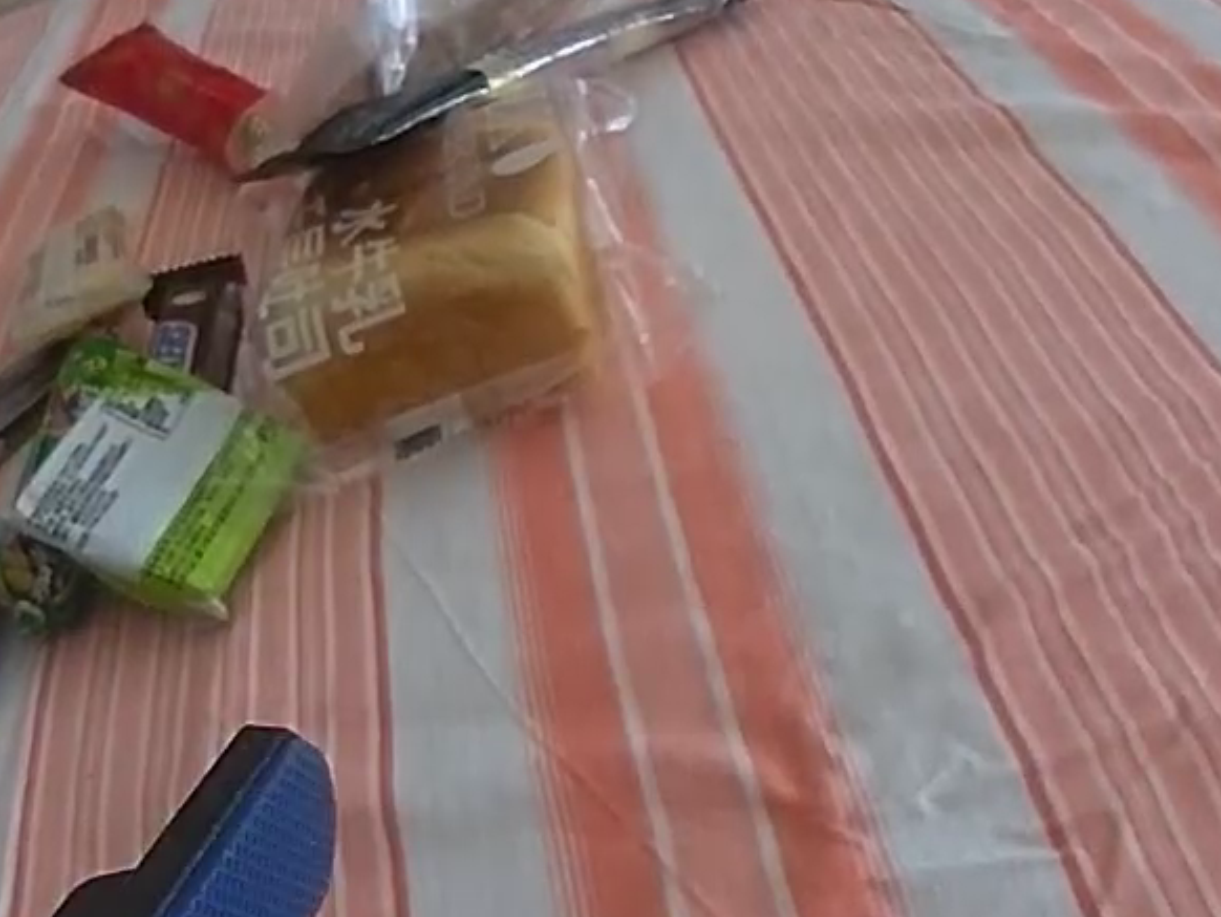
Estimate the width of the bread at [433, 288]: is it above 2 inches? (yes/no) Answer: Yes.
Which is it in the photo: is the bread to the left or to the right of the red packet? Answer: Right.
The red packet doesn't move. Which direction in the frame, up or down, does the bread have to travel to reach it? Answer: Up.
